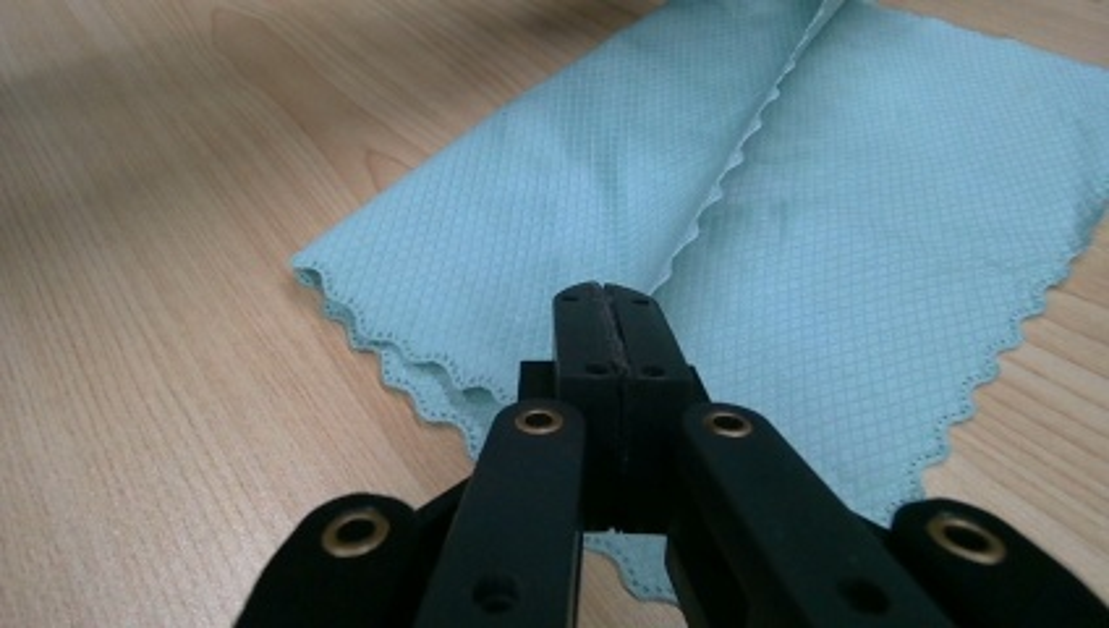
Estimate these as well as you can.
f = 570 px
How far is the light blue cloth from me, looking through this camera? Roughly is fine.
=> 160 millimeters
